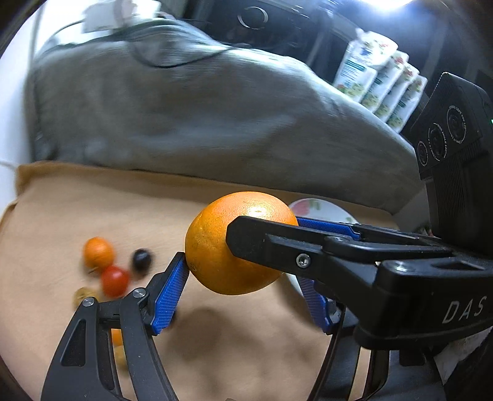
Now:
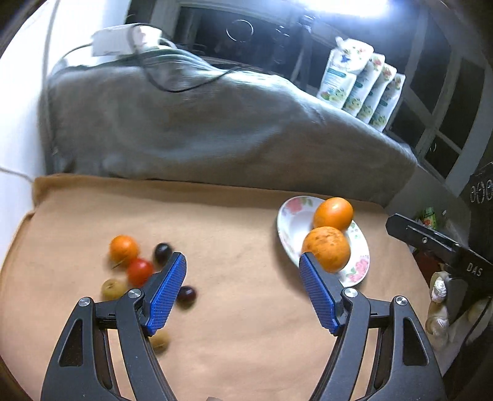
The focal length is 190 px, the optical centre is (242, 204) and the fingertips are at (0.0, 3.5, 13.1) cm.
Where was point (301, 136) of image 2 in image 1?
[314, 130]
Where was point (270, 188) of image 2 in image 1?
[273, 187]
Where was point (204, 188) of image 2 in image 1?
[196, 182]
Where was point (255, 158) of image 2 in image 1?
[259, 152]
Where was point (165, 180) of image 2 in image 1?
[152, 172]
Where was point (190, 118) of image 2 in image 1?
[184, 100]
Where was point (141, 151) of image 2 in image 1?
[126, 137]
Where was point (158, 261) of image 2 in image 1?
[137, 269]
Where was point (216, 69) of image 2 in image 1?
[217, 44]
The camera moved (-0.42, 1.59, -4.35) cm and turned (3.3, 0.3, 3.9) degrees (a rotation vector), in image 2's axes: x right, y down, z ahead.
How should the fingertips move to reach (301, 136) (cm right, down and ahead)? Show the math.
Same point in image 1: (314, 130)
Lens distortion: too large to triangulate
Estimated depth ~ 26.3 cm
Right of the camera ~ 8.9 cm
Down from the camera ~ -10.3 cm
From the fingertips = (right, down, depth) - fingertips = (8.9, -10.3, 26.3) - (0.0, 3.5, 13.1) = (8.9, -13.8, 13.2) cm
Would closing now pinch that exact spot? no
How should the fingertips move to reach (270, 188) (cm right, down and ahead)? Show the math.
Same point in image 1: (273, 187)
Lens distortion: small
Without the rotation = (273, 187) rotated by (-3.3, -0.3, -3.9) degrees = (271, 196)
Disparity in y = 196 - 188 = 8 px, too small to triangulate
Estimated depth ~ 32.3 cm
Right of the camera ~ 4.8 cm
Down from the camera ~ -2.9 cm
From the fingertips = (right, down, depth) - fingertips = (4.8, -2.9, 32.3) - (0.0, 3.5, 13.1) = (4.8, -6.4, 19.2) cm
Would closing now pinch that exact spot? no
